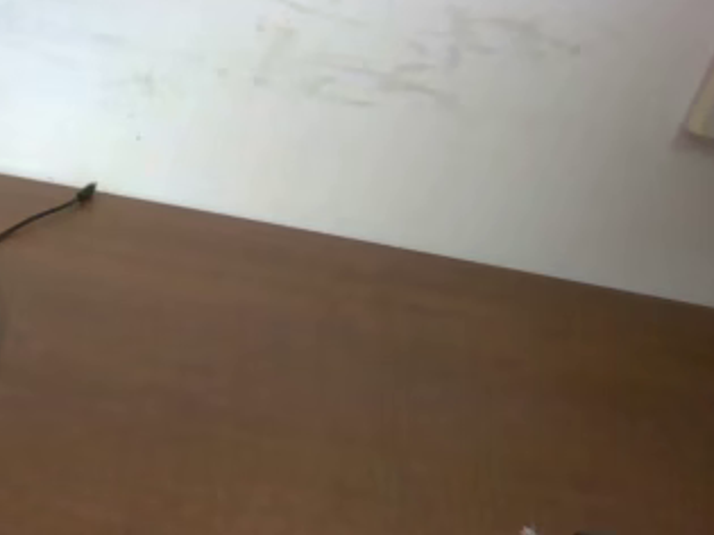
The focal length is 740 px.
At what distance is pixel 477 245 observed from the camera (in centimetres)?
66.2

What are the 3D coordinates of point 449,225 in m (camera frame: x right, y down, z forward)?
(0.074, -0.035, 0.650)

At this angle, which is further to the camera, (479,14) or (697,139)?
(697,139)

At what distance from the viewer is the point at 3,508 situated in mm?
287

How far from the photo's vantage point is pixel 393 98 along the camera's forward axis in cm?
59.7

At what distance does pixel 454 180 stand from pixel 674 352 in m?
0.21

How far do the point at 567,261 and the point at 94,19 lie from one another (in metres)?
0.44

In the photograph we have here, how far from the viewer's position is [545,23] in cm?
58.7

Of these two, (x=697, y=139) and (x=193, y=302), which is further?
(x=697, y=139)

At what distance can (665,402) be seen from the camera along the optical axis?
53.0 centimetres

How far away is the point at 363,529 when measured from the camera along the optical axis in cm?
34.2

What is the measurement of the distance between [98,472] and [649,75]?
0.51m

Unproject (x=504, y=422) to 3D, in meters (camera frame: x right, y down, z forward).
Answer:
(0.084, 0.092, 0.456)

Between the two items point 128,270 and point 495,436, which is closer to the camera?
point 495,436

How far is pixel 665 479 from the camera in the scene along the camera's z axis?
45.1cm

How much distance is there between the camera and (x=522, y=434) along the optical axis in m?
0.45

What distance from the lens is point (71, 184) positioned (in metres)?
0.59

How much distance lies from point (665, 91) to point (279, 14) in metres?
0.30

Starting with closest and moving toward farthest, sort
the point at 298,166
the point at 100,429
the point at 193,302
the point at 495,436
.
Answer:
the point at 100,429, the point at 495,436, the point at 193,302, the point at 298,166

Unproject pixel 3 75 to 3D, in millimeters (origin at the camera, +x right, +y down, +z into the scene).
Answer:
(-281, -154, 549)

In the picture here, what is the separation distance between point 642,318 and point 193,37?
1.389ft

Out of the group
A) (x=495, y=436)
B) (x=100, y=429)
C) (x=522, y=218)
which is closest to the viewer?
(x=100, y=429)
